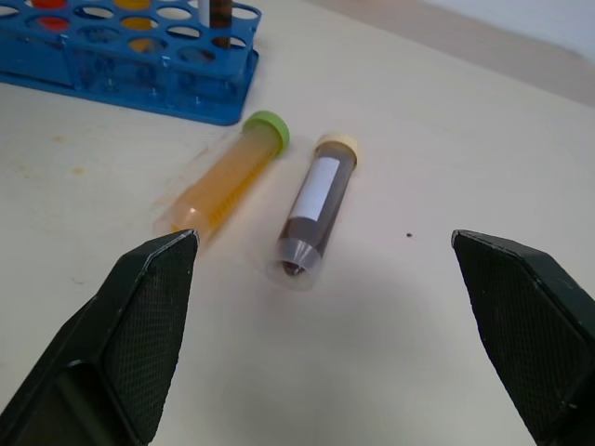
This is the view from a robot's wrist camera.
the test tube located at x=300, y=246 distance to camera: 203 mm
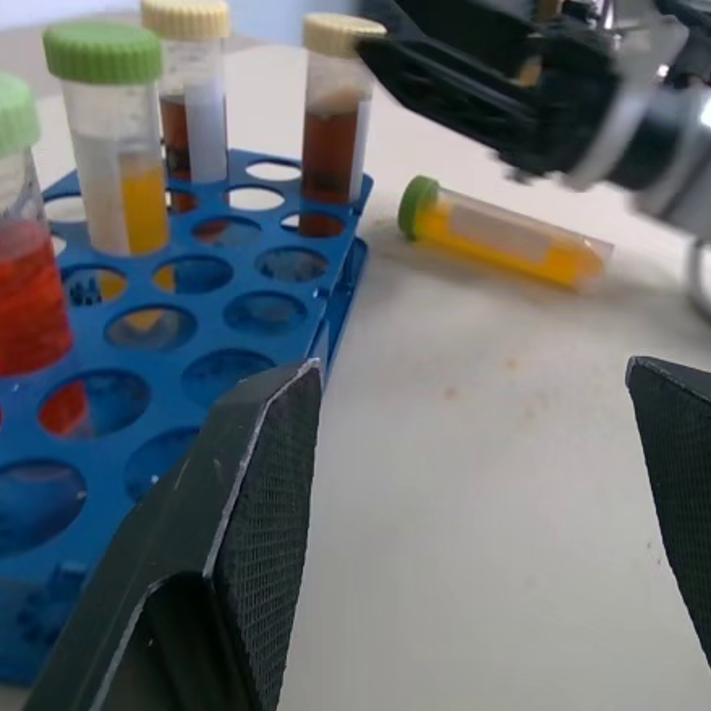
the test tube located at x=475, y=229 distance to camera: 346 mm
